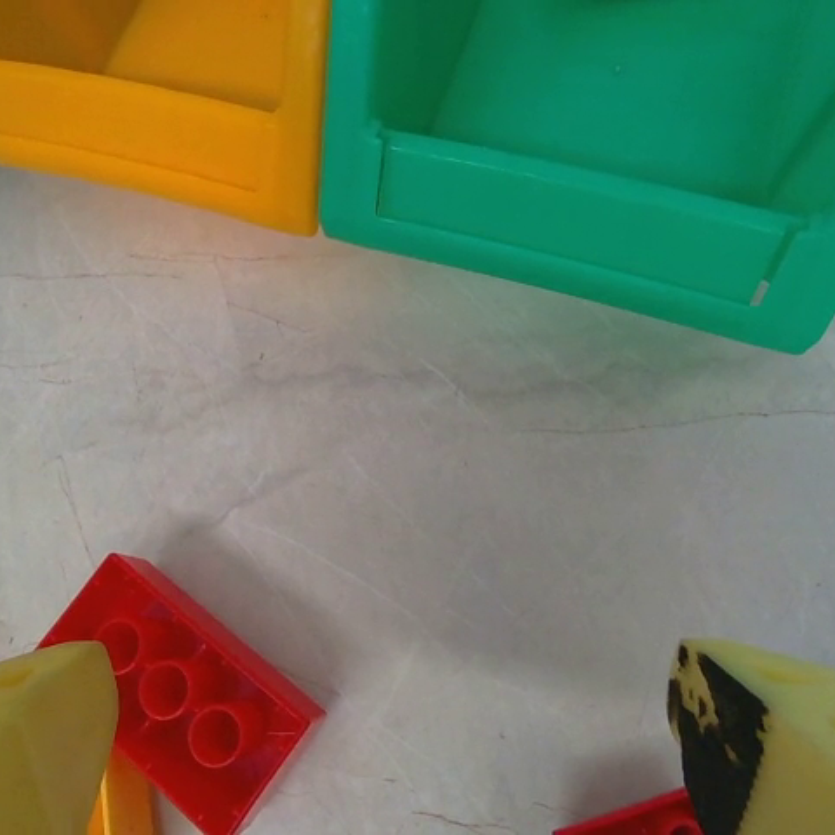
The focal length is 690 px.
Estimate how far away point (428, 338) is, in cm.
19.6
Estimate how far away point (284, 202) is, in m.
0.175
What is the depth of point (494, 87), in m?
0.213
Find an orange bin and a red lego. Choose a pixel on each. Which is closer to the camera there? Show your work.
Orange bin: at (181, 100), depth ≈ 17.5 cm
Red lego: at (211, 721), depth ≈ 15.4 cm
Compare the depths: 15.4 < 17.5
Answer: red lego
